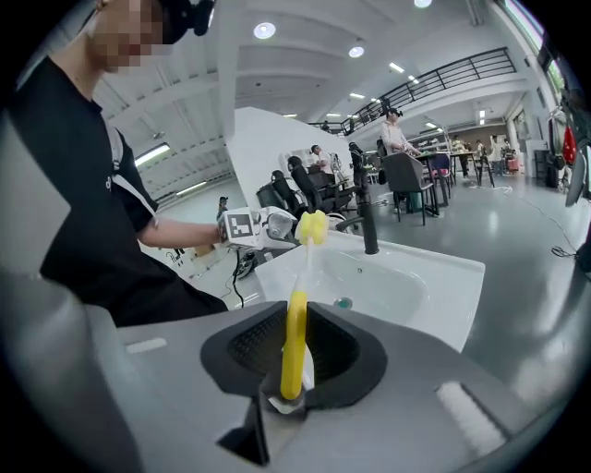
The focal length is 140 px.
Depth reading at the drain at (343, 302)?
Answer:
about 0.40 metres
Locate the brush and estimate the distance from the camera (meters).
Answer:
(296, 337), 0.09 metres
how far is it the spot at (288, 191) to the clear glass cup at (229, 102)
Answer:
not found
